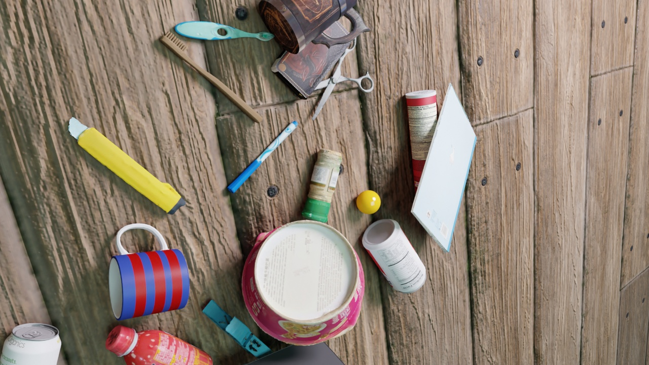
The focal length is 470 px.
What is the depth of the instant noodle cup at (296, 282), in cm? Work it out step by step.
Edges: (303, 220), (303, 345)
Physical size parallel to the image plane: about 17.2 cm
Size in the image = 345 - 220 = 125 px
Depth = focal length * physical size / size in the image = 470 * 17.2 / 125 = 64.7 cm
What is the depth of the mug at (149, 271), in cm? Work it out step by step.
Edges: (146, 224), (146, 316)
Physical size parallel to the image plane: about 11.2 cm
Size in the image = 316 - 224 = 92 px
Depth = focal length * physical size / size in the image = 470 * 11.2 / 92 = 57.2 cm
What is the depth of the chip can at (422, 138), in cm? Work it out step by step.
Edges: (407, 93), (417, 189)
Physical size parallel to the image plane: about 17.2 cm
Size in the image = sqrt((417 - 407)^2 + (189 - 93)^2) = 97 px
Depth = focal length * physical size / size in the image = 470 * 17.2 / 97 = 83.3 cm
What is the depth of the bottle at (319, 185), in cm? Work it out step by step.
Edges: (331, 150), (313, 220)
Physical size parallel to the image plane: about 11.1 cm
Size in the image = sqrt((331 - 313)^2 + (220 - 150)^2) = 72 px
Depth = focal length * physical size / size in the image = 470 * 11.1 / 72 = 72.5 cm
